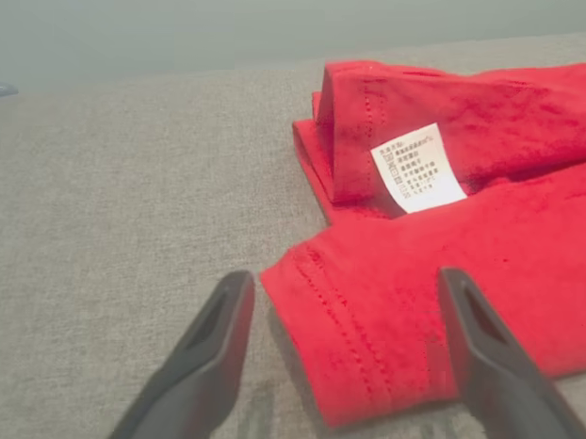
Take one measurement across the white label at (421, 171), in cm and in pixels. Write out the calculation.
True size ≈ 2.4 cm
Edges: (386, 186), (448, 160)
Size in the image = √((448 − 386)² + (186 − 160)²) = 67 px
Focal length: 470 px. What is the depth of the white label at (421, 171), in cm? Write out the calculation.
Distance from the camera = focal length × true size ÷ size in the image = 470 × 2.4 ÷ 67 = 16.8 cm
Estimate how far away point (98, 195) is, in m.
0.203
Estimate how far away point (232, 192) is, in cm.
19.9
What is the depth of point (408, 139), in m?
0.164
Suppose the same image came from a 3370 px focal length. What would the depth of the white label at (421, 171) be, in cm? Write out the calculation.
Distance from the camera = focal length × true size ÷ size in the image = 3370 × 2.4 ÷ 67 = 120.7 cm
